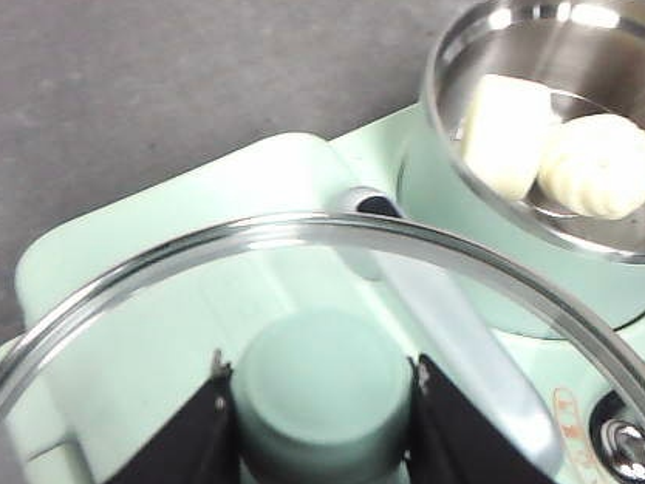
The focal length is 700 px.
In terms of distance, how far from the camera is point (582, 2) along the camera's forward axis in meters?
0.346

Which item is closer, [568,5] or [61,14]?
[568,5]

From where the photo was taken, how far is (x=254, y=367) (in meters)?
0.106

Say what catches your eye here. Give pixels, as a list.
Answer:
- glass lid (467, 310)

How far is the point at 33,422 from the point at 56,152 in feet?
0.694

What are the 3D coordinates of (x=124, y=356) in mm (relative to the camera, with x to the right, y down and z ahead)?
(-82, 47, 294)

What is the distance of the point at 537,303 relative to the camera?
17.7 centimetres

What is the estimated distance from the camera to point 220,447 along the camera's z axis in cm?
9.4

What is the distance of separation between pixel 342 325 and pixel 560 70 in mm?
301

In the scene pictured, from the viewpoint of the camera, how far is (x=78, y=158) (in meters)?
0.445

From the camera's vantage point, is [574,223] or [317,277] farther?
[574,223]

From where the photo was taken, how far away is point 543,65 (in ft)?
1.196

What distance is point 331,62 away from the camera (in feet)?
1.651

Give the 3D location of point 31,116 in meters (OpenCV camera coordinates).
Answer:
(-0.190, -0.082, 0.459)

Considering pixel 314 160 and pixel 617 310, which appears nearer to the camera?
pixel 617 310

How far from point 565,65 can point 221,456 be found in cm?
32.8

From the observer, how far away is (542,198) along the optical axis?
361 mm
